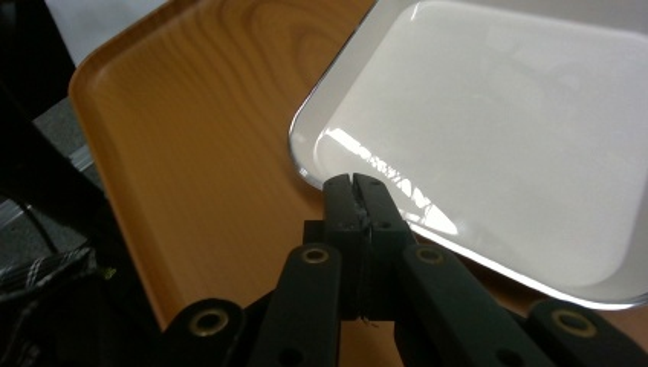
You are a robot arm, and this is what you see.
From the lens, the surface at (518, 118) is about 15.6 cm away.
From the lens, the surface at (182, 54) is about 23.3 cm away.
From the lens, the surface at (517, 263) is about 13.1 cm away.
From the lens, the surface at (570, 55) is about 16.4 cm away.
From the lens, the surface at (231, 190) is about 17.6 cm away.
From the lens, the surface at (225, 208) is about 17.3 cm away.
